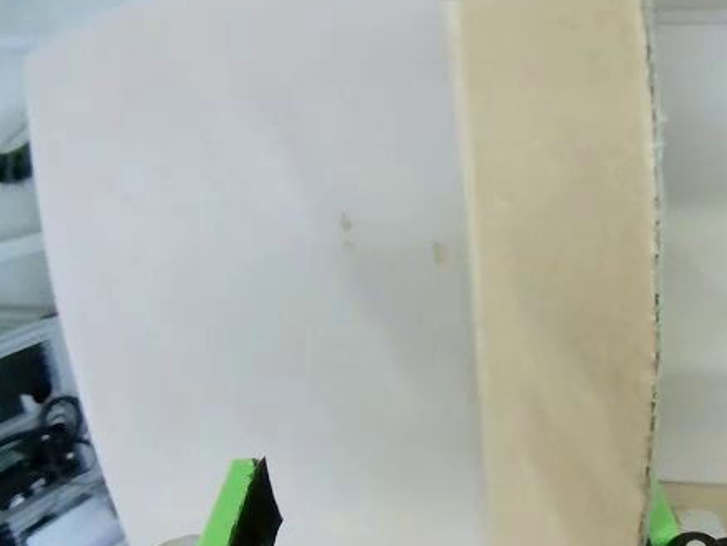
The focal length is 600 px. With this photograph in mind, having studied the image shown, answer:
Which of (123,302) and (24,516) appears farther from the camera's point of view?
(24,516)

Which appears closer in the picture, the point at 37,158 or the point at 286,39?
the point at 286,39

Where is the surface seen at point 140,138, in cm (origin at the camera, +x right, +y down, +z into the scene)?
(-16.2, -9.7, 41.0)

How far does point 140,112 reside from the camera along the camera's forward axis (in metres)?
0.41

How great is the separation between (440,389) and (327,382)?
0.08 metres

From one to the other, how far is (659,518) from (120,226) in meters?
0.43

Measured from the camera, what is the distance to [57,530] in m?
1.69

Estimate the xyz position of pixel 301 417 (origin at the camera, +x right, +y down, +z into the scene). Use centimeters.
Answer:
(-4.3, 9.8, 40.3)

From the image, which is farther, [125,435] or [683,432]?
[125,435]

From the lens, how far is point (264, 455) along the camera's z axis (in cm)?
42.8

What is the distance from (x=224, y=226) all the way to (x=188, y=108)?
0.08 meters

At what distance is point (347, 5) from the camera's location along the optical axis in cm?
31.5

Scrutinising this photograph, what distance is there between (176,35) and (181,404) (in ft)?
0.91

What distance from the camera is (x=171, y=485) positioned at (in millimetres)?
495

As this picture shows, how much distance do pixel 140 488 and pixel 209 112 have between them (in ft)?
1.18

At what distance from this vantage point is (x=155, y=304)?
444 mm

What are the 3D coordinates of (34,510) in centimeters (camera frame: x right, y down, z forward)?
(-99.3, 70.4, 152.4)

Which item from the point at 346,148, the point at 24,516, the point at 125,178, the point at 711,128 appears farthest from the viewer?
the point at 24,516

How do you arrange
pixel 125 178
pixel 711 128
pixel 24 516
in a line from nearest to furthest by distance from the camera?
pixel 711 128 → pixel 125 178 → pixel 24 516

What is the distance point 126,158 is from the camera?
1.386 ft

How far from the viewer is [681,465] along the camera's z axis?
286 mm

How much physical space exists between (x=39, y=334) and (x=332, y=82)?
1648mm

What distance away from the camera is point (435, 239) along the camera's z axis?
327 millimetres
